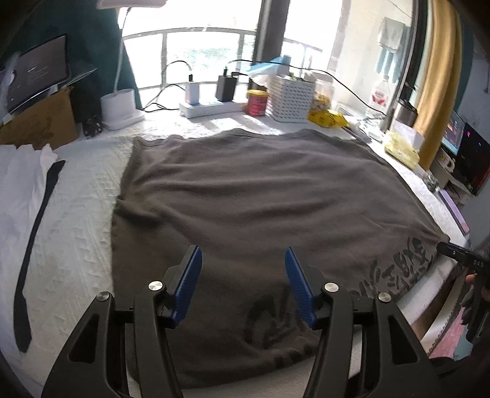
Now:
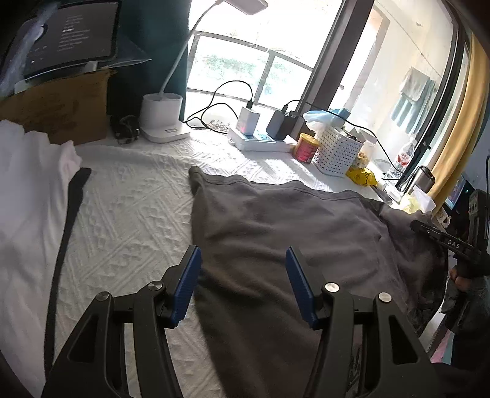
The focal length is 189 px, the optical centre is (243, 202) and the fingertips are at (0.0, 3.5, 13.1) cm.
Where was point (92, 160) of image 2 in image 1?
[65, 155]
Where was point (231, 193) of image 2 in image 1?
[164, 148]
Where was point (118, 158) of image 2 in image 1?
[84, 148]
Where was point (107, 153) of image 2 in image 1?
[76, 147]
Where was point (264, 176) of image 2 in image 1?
[204, 132]
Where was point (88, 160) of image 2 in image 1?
[63, 155]
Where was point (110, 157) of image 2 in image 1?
[78, 149]
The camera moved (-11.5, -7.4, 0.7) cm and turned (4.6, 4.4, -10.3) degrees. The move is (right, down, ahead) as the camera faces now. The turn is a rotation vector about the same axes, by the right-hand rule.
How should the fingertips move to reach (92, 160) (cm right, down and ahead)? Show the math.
Match in image 1: (65, 155)
Lens distortion: too large to triangulate
Depth by eye ≈ 21.0 cm
Right of the camera ≈ -22.8 cm
Down from the camera ≈ -6.3 cm
From the fingertips = (right, down, depth) − fingertips = (-22.8, -6.3, 21.0) − (0.0, 3.5, 13.1) = (-22.8, -9.8, 7.9) cm
Between the fingers? no
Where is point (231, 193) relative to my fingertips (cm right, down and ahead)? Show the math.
Match in image 1: (164, 148)
Lens distortion: too large to triangulate
Depth by eye ≈ 26.1 cm
Right of the camera = (x − centre x) × depth ÷ focal length = (231 − 243) × 26.1 ÷ 189 = -1.7 cm
Down from the camera = (y − centre y) × depth ÷ focal length = (193 − 202) × 26.1 ÷ 189 = -1.2 cm
From the fingertips = (right, down, depth) − fingertips = (-1.7, -1.2, 26.1) − (0.0, 3.5, 13.1) = (-1.7, -4.7, 13.0) cm
Between the fingers? no
